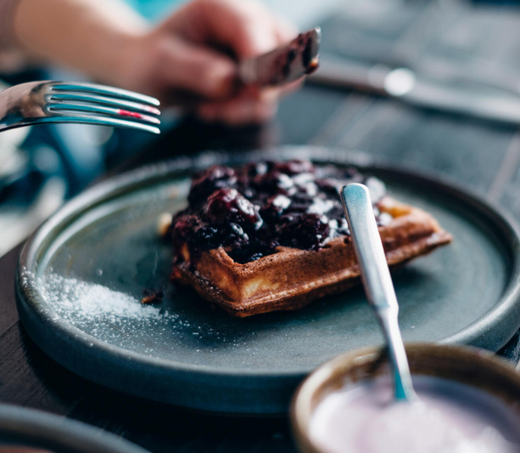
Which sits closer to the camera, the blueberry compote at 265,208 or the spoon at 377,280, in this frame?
the spoon
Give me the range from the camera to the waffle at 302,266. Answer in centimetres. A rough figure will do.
38 centimetres
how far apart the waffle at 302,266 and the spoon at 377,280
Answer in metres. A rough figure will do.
0.07 metres
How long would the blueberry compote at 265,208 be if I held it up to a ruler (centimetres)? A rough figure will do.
10 centimetres
